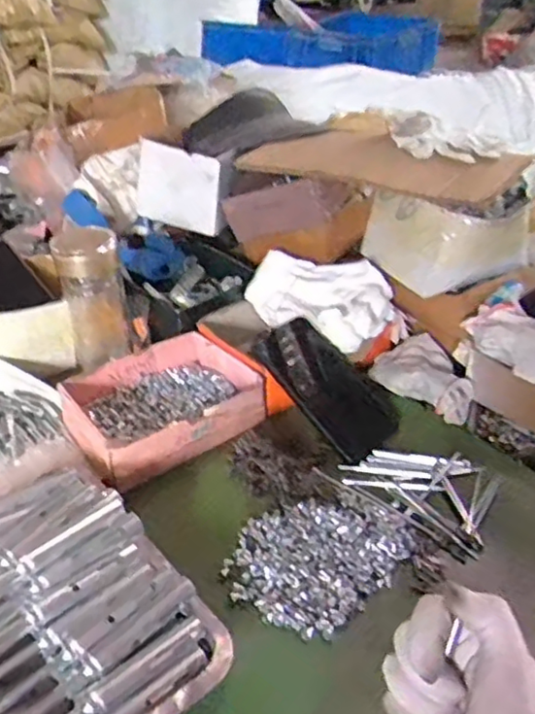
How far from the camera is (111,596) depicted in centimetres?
45.9

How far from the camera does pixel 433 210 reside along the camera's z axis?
2.050 ft

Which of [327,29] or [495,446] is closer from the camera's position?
[495,446]

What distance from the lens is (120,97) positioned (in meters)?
0.95

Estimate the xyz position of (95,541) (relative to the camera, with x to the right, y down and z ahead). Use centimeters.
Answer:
(-13.1, 14.1, 48.0)

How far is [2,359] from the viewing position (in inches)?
26.86

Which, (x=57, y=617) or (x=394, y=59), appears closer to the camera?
(x=57, y=617)

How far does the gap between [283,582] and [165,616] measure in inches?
3.84

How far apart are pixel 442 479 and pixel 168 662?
0.955 feet

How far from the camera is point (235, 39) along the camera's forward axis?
1612 mm

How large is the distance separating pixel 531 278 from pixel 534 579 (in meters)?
0.34

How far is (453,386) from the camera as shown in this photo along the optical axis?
663mm

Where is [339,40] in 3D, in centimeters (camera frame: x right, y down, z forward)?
(17.8, -78.6, 153.8)

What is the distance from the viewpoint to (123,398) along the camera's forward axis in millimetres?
677

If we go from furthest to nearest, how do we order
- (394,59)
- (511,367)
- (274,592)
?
(394,59)
(511,367)
(274,592)

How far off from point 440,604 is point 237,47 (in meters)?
1.59

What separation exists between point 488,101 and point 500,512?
45.77 inches

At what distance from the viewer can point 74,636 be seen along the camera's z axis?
1.422 feet

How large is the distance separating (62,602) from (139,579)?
0.06m

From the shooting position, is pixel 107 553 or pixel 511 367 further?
pixel 511 367

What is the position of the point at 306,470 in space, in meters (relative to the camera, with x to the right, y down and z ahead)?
(0.037, 0.108, 0.602)

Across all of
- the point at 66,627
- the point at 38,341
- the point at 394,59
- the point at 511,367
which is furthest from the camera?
the point at 394,59

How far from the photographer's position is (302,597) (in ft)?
1.61
